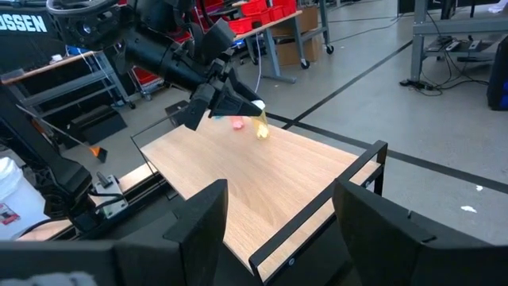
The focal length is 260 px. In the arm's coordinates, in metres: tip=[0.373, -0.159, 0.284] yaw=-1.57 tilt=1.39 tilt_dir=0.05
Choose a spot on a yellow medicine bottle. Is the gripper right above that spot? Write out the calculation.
Yellow medicine bottle: at (259, 122)
Going straight down, the gripper lands: below the picture
Offset right in the picture ≈ -0.037 m
Offset up in the picture ≈ 0.306 m
Picture right, in the arm's axes = (cos(yaw), sin(yaw)) = (cos(-1.57), sin(-1.57)) = (0.001, -1.000)
Picture up, in the arm's axes = (-sin(yaw), cos(yaw)) = (1.000, 0.001)
Move = offset right × picture right + offset up × picture up = -0.037 × (0.001, -1.000) + 0.306 × (1.000, 0.001) = (0.306, 0.037) m
New position = tip + move = (0.373, -0.159) + (0.306, 0.037) = (0.679, -0.122) m
Distance to move = √(0.306² + 0.037²) = 0.308 m
Lined up (within 0.02 m)? 0.308 ≥ 0.02, so no
